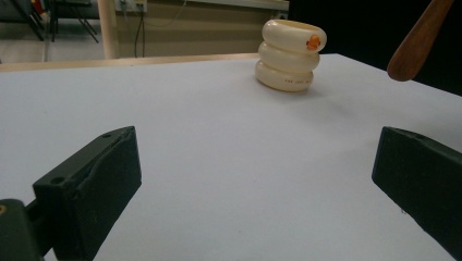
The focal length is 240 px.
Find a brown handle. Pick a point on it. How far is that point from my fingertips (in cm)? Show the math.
Where the fingertips would meet: at (252, 134), depth ≈ 11.2 cm
Brown handle: at (411, 53), depth ≈ 24.5 cm
Ahead = object depth − fingertip depth = 24.5 − 11.2 = 13.3 cm
Right of the fingertips ≈ 17.8 cm
Down from the fingertips ≈ -8.3 cm
Distance = √(ahead² + right² + down²) = √(13.3² + 17.8² + (-8.3)²) = 23.7 cm
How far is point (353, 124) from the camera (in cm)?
33.1
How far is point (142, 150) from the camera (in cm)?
22.5
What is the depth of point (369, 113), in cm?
37.1
